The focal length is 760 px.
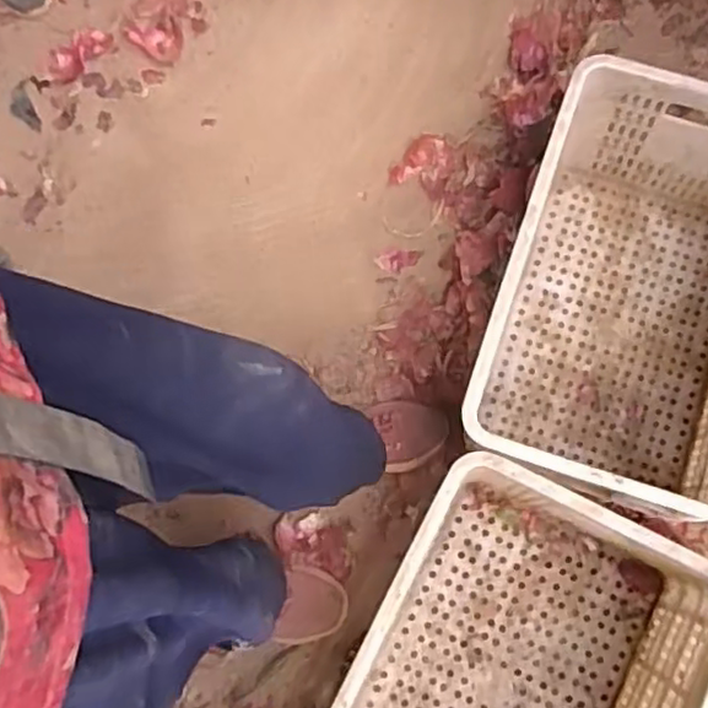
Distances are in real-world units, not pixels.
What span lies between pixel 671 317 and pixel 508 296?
15.07 inches

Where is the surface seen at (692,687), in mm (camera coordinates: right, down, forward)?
(371, 365, 778)

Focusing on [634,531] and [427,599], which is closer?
[634,531]

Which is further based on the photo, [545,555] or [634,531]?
[545,555]

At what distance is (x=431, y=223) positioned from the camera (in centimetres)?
119.3

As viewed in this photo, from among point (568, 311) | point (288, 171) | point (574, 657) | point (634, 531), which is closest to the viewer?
point (634, 531)

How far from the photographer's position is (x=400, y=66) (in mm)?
1275

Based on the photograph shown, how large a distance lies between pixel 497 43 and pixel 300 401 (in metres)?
0.798

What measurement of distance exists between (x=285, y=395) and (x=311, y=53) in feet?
2.621

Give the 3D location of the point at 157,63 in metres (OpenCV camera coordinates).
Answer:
(-0.316, -0.485, 1.329)

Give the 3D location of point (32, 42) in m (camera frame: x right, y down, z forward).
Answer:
(-0.521, -0.517, 1.353)

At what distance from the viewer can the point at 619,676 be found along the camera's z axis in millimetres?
995

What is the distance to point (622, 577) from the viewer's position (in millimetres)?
1022

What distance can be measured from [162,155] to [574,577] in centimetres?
92.7

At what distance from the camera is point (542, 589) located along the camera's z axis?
103.9cm

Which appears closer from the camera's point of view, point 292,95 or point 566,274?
point 566,274

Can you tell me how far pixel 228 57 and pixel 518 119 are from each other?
0.505 meters

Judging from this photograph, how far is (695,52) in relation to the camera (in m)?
1.183

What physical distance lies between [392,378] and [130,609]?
74.3 centimetres

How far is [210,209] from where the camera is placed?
4.140ft

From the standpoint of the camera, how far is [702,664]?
77.7 cm

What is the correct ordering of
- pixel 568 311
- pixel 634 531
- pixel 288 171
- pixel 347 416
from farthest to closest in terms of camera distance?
pixel 288 171 → pixel 568 311 → pixel 347 416 → pixel 634 531

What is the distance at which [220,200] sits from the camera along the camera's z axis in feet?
4.143
